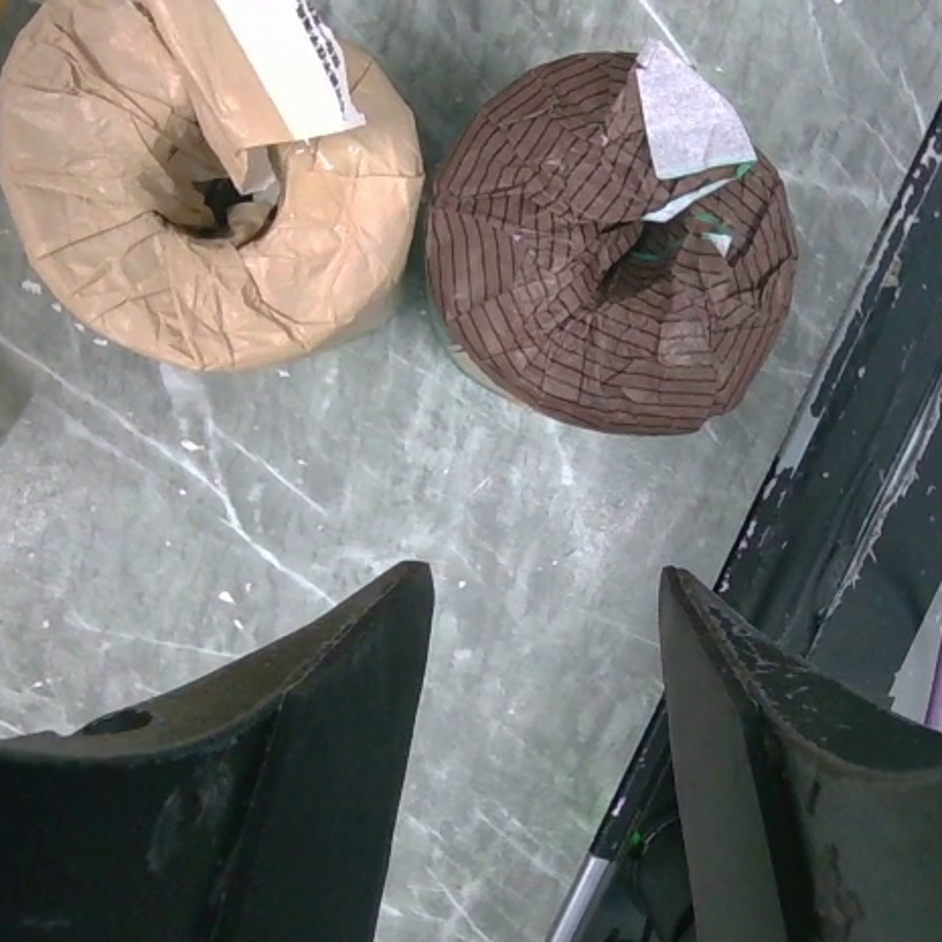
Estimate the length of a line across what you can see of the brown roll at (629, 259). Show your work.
Physical size ≈ 11.4 cm
Endpoints: (452, 153), (771, 345)
Size in the image = √((771 - 452)² + (345 - 153)²) = 372 px
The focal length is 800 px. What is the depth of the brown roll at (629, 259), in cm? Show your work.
Distance from the camera = focal length × physical size / size in the image = 800 × 11.4 / 372 = 24.5 cm
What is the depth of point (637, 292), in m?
0.236
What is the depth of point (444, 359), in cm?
35.0
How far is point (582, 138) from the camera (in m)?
0.220
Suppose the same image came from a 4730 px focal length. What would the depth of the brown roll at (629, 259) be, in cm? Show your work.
Distance from the camera = focal length × physical size / size in the image = 4730 × 11.4 / 372 = 145.0 cm
